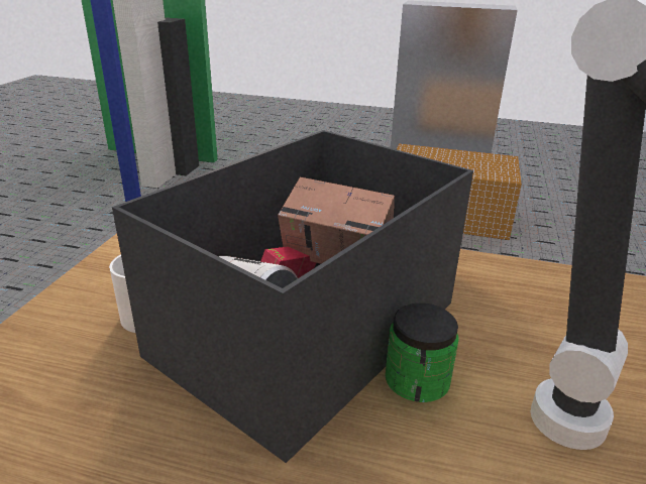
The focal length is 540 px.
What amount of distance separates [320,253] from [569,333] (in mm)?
297

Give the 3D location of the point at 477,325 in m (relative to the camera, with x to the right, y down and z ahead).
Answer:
(0.227, 0.122, 0.788)

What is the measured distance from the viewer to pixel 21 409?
630mm

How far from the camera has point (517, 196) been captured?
109.34 inches

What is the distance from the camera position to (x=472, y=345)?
2.457ft

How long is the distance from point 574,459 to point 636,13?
44.8 centimetres

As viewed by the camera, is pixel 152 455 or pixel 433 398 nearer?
pixel 152 455

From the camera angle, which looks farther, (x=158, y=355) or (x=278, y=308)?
(x=158, y=355)

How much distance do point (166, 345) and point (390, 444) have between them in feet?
0.942

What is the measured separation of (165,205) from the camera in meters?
0.658

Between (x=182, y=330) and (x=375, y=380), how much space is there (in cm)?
25.1

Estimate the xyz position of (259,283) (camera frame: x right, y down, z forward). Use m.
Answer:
(-0.056, 0.037, 0.482)

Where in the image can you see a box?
[330, 217]

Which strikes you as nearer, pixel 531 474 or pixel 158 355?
pixel 531 474

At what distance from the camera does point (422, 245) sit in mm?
672

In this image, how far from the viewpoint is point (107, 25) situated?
206.5 centimetres

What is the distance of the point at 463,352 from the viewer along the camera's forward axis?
0.736 meters

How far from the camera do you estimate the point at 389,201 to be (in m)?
0.658

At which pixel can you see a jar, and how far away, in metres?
(421, 352), 0.614 metres
